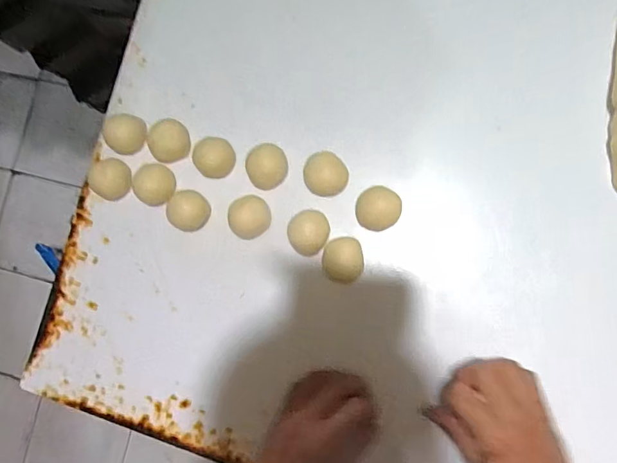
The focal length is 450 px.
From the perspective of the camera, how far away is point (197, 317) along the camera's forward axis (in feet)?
1.636

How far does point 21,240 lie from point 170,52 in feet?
3.845

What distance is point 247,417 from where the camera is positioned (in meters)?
0.486

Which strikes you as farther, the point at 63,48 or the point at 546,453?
the point at 63,48

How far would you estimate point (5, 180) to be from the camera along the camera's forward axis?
1.376m

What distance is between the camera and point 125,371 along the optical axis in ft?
1.650

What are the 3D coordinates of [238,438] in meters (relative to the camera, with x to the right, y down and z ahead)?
(-0.075, 0.220, 0.483)

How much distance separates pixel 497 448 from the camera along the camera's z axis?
402mm

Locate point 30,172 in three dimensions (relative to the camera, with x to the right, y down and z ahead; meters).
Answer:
(-0.864, -0.185, 1.412)

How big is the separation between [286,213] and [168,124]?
0.522 feet

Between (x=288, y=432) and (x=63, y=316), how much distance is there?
287 millimetres

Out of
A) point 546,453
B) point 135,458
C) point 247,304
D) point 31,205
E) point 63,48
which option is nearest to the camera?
point 546,453

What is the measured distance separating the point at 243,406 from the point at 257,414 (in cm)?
1.7

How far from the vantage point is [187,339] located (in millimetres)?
498

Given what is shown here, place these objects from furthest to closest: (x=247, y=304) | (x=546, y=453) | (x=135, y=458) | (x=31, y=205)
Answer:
1. (x=31, y=205)
2. (x=135, y=458)
3. (x=247, y=304)
4. (x=546, y=453)

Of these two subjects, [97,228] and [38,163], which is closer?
[97,228]

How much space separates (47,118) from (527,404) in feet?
5.021

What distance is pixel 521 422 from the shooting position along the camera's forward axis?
1.306 feet

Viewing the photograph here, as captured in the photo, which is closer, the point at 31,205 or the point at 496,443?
the point at 496,443

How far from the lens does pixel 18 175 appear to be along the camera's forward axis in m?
1.386

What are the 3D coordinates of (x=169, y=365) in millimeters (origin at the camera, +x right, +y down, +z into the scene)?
(-152, 146, 496)

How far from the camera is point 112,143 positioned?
19.92 inches

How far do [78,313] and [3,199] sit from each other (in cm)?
110.7
